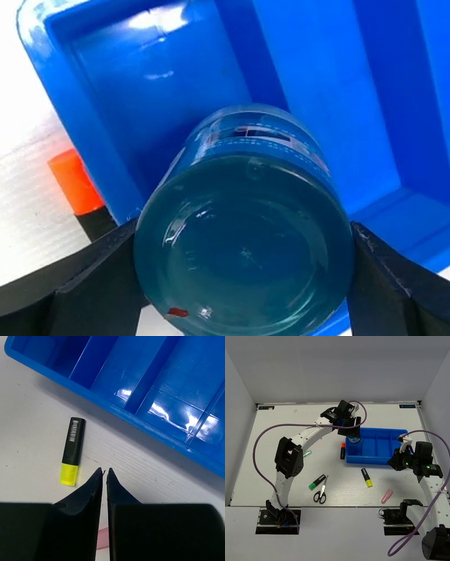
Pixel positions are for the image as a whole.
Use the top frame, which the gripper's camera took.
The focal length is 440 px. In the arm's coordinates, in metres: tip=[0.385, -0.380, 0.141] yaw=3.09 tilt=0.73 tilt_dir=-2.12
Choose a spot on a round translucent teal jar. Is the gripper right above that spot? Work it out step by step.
Round translucent teal jar: pixel (244, 244)
Spot straight below the gripper: (245, 229)
Error right in the picture ≈ -0.010 m
Error up in the picture ≈ 0.006 m, after correcting for the viewing angle (in raw pixels, the point is below the landing spot)
Picture right, in the arm's axes = (cos(yaw), sin(yaw)) = (cos(3.09), sin(3.09)) = (-0.999, 0.052)
Picture up, in the arm's axes = (-sin(yaw), cos(yaw)) = (-0.052, -0.999)
Move = error right × picture right + error up × picture up = -0.010 × (-0.999, 0.052) + 0.006 × (-0.052, -0.999) = (0.010, -0.007) m
Target = tip + move = (0.385, -0.380) + (0.010, -0.007) = (0.395, -0.387) m
Distance to move = √(0.010² + (-0.007)²) = 0.012 m
Lined up (within 0.02 m)? 0.012 < 0.02, so yes
